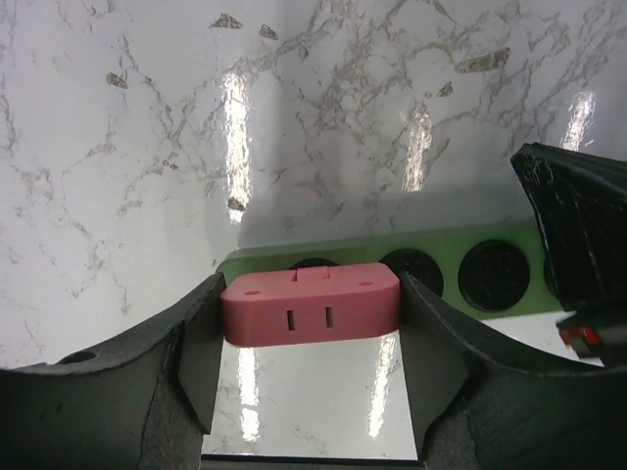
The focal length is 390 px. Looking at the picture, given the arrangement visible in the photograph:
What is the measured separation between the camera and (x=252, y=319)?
4.99 inches

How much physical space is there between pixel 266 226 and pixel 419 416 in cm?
13.9

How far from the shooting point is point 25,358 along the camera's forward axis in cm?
26.5

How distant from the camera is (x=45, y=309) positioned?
0.248 metres

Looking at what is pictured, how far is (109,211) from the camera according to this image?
0.718 feet

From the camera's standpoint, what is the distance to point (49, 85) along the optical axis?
0.625ft

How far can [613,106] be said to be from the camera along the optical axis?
19.7 centimetres

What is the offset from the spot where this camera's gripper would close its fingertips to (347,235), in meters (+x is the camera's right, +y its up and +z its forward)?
(0.018, 0.019, 0.078)

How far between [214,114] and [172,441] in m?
0.158

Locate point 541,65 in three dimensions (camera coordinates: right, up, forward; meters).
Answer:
(0.110, 0.085, 0.189)

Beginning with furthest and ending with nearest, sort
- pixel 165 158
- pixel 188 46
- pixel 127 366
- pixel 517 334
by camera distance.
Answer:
pixel 517 334 → pixel 165 158 → pixel 188 46 → pixel 127 366

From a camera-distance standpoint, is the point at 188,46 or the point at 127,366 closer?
the point at 127,366

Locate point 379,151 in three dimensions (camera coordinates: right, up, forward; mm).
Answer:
(32, 46, 206)

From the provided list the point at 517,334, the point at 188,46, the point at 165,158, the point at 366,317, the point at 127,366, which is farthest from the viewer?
the point at 517,334

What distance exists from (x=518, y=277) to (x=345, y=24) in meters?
0.148

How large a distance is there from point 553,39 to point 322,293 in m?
0.170

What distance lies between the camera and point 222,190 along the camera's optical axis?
214 mm

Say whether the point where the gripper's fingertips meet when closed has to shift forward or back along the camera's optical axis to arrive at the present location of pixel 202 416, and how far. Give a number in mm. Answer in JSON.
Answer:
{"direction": "back", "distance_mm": 46}

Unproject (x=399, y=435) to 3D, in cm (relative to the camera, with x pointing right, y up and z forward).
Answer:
(6.3, -15.7, 30.1)

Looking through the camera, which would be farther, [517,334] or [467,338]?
[517,334]

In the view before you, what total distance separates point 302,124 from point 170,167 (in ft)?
0.248

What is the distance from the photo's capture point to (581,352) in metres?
0.157

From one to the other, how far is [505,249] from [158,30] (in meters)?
0.198

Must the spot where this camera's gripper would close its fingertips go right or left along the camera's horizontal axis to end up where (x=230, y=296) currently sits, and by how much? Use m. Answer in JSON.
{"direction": "left", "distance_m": 0.029}

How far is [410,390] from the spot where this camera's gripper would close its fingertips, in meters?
0.051

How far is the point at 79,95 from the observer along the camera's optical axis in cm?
19.2
